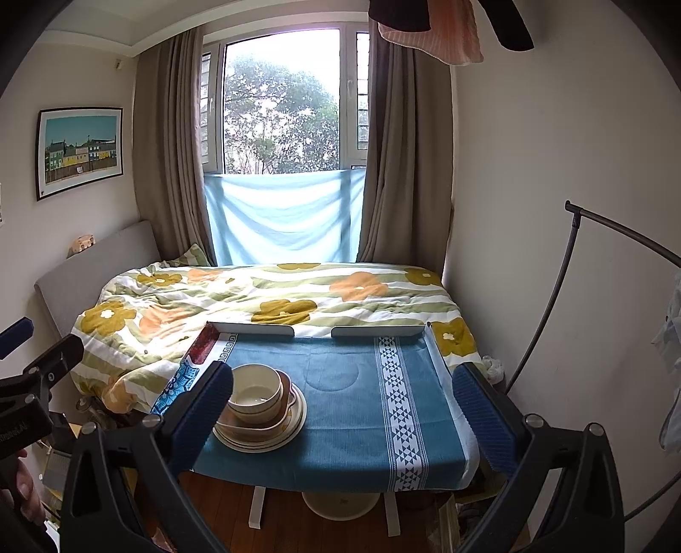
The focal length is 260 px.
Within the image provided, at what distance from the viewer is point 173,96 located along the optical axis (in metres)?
1.097

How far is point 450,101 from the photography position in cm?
114.0

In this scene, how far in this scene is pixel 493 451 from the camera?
74 millimetres

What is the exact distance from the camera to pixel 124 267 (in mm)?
1203

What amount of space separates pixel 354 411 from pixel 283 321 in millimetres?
652

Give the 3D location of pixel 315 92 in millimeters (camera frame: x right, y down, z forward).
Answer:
(-175, -1313, 1360)

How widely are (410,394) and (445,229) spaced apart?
3.998 feet

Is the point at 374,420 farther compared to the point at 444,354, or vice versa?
the point at 444,354

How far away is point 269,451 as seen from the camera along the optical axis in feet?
1.186

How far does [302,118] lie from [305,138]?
155 millimetres

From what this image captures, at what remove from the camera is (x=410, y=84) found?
112.4 cm

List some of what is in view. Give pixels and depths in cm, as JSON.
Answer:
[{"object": "blue cloth", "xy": [353, 408], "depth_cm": 48.9}]

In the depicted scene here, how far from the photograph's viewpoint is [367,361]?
24.34 inches

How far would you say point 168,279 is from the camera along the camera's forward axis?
4.270ft

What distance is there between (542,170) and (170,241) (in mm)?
2189

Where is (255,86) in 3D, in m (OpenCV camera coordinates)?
(-0.588, -1.396, 1.313)

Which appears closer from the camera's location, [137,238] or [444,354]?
[444,354]
